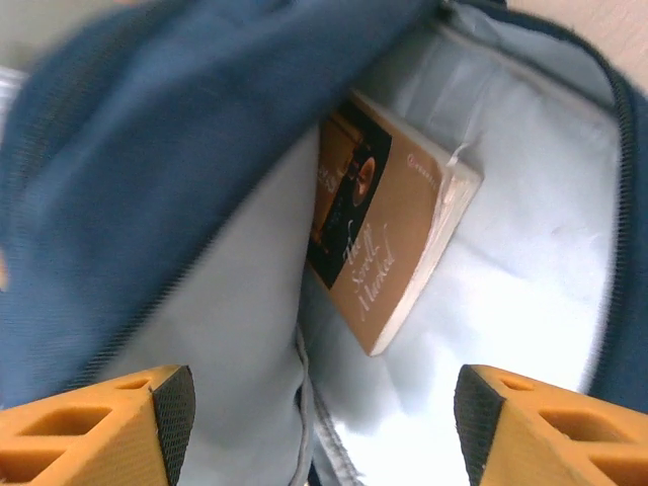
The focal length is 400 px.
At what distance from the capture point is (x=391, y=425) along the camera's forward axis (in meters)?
0.295

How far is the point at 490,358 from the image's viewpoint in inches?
9.64

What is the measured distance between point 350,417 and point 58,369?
0.861ft

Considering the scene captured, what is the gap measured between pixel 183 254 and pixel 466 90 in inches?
8.15

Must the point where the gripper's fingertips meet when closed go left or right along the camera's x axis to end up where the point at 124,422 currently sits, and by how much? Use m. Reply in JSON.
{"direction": "left", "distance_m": 0.033}

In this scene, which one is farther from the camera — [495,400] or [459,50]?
[459,50]

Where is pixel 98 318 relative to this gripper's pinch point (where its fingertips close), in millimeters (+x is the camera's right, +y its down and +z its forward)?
(-64, -12, 18)

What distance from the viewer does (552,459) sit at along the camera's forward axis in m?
0.057

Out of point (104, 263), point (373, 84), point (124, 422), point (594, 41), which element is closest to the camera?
point (124, 422)

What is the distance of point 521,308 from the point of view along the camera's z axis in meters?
0.234

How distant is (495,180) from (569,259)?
0.061m

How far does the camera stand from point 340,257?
0.294m

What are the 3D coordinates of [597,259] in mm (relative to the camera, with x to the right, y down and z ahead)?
(143, 10, 204)

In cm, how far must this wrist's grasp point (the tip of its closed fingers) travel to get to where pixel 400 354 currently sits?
21.0

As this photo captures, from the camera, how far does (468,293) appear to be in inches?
10.21

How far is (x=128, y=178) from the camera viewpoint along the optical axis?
0.125 metres

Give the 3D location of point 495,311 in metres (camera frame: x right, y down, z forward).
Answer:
(0.108, 0.044, 0.246)

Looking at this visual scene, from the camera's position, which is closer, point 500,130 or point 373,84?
point 500,130

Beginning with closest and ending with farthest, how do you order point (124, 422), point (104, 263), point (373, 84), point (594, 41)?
point (124, 422), point (104, 263), point (594, 41), point (373, 84)

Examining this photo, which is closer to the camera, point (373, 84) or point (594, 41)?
point (594, 41)

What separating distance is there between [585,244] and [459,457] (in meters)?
0.151

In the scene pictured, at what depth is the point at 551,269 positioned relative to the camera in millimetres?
222

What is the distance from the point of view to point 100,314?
11.2 cm

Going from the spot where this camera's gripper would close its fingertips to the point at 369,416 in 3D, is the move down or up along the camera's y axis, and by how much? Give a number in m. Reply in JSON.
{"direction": "down", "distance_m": 0.104}

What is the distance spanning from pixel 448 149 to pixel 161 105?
17.7cm

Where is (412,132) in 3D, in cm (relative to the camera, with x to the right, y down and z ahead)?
(5.8, -6.9, 25.2)
